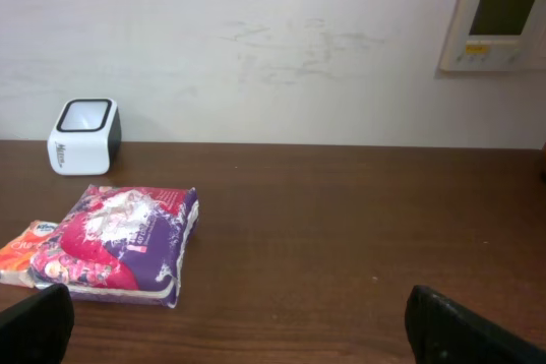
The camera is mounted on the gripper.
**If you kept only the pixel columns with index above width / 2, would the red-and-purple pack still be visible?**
no

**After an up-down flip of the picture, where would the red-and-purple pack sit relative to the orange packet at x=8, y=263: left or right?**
right

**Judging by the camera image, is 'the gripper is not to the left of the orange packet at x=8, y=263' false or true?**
true

